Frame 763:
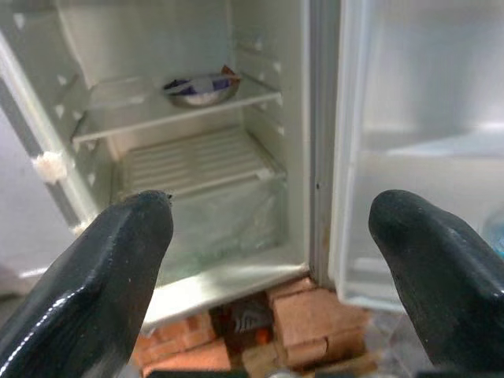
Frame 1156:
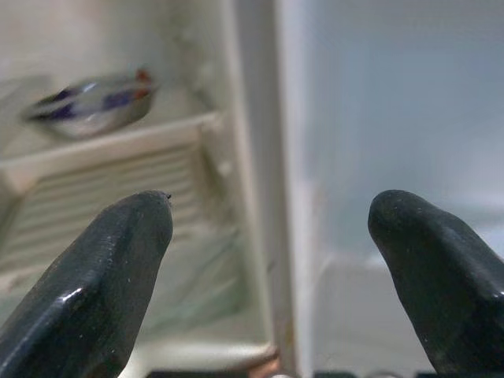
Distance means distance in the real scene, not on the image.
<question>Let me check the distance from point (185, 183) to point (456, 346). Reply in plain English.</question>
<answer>Between point (185, 183) and point (456, 346), the distance is 48.4 centimetres.</answer>
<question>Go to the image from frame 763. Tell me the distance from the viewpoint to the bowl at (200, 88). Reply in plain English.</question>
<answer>In camera coordinates, the bowl at (200, 88) has a depth of 57.7 centimetres.</answer>
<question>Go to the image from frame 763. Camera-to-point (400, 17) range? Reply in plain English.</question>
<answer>The camera sees point (400, 17) at a depth of 37.0 centimetres.</answer>
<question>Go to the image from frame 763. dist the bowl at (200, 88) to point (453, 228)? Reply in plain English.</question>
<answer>The distance separating the bowl at (200, 88) and point (453, 228) is roughly 55.5 centimetres.</answer>
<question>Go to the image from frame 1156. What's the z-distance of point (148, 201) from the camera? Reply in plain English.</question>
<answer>Point (148, 201) is at a depth of 8.4 centimetres.</answer>
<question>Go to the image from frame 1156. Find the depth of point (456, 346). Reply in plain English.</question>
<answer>Seen from the camera, point (456, 346) lies at a depth of 6.6 centimetres.</answer>
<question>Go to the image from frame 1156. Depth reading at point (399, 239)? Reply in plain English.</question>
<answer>Point (399, 239) appears at a camera distance of 8.7 centimetres.</answer>
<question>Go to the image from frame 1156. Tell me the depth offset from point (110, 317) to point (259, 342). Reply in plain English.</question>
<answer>Along the optical axis, point (259, 342) is offset behind point (110, 317) by 48.7 centimetres.</answer>
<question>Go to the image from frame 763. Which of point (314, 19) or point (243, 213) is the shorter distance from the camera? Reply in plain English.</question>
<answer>Comparing point (314, 19) and point (243, 213), the smaller distance from the camera belongs to point (314, 19).</answer>
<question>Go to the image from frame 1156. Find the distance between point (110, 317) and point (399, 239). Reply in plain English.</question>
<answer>In the real scene, point (110, 317) and point (399, 239) are separated by 7.2 centimetres, point to point.</answer>
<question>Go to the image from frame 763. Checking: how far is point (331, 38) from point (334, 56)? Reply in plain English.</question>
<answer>The distance of point (331, 38) from point (334, 56) is about 2.7 centimetres.</answer>
